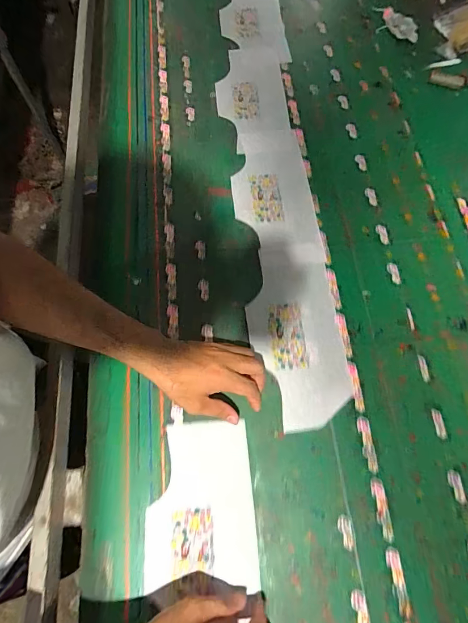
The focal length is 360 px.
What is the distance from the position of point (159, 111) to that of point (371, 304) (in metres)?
0.554

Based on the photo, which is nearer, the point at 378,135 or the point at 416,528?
the point at 416,528

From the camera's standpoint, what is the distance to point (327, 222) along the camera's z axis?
2.021 feet

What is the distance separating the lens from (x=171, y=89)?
2.427 feet

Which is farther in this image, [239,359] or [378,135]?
[378,135]

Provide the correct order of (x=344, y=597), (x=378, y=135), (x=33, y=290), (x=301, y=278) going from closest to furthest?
(x=33, y=290)
(x=344, y=597)
(x=301, y=278)
(x=378, y=135)

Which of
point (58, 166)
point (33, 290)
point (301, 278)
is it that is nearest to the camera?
point (33, 290)

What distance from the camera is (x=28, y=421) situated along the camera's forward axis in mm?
410

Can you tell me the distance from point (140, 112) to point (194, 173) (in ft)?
0.701

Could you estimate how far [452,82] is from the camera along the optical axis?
72.8 cm

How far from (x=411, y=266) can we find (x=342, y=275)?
4.48 inches

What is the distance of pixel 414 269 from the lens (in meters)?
0.587

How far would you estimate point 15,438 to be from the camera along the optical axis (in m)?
0.374

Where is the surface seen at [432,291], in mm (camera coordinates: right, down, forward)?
(306, -32, 570)

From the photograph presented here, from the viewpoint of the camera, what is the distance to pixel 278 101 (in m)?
0.708

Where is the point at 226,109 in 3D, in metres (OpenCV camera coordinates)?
(-0.019, -0.408, 0.714)

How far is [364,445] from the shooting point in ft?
1.603

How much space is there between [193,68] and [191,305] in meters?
0.580

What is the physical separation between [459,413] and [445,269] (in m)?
0.224

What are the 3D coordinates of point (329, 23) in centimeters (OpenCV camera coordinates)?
(21.6, -66.1, 81.8)

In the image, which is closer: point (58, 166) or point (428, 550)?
point (428, 550)

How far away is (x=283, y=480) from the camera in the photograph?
47.1 cm

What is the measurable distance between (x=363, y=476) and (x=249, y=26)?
3.040ft
